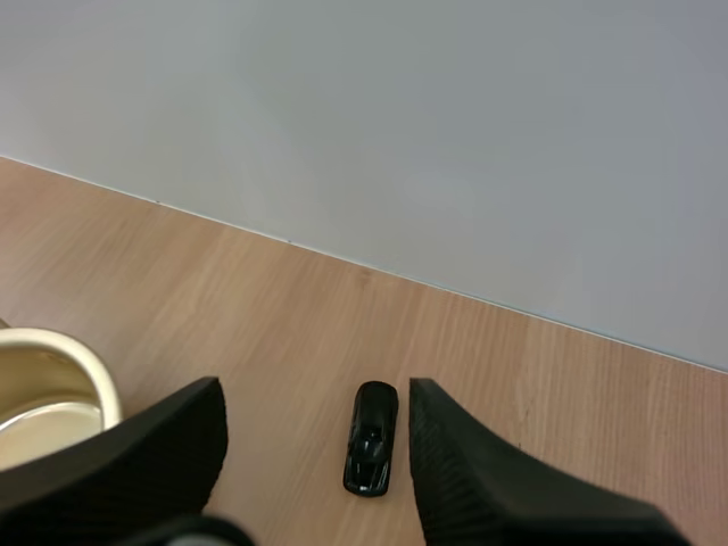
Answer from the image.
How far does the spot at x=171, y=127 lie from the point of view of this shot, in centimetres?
Its depth is about 31.0 cm.

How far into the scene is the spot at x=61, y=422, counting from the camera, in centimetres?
It's 28.8 cm away.

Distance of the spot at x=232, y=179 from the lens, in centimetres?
33.3 cm or so.

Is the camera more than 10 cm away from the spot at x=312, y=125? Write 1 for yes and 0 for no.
1

